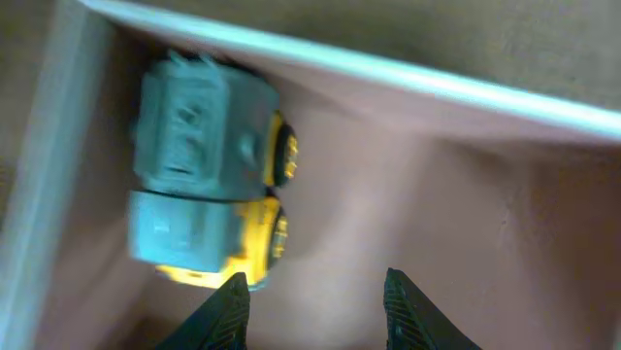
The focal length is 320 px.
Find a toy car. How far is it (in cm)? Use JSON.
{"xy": [216, 141], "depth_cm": 11.3}
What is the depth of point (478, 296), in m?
0.174
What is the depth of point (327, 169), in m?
0.182
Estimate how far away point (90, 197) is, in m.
0.120
